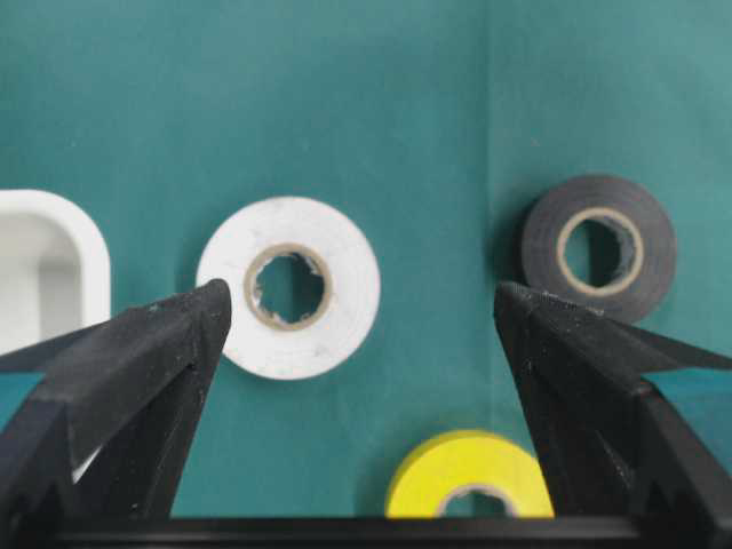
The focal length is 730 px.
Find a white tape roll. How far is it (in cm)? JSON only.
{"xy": [286, 225], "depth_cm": 30.7}
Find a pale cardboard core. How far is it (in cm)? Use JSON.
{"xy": [613, 220], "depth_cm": 31.4}
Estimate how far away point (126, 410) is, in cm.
10.6
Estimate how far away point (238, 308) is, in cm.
30.5
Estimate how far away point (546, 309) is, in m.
0.138
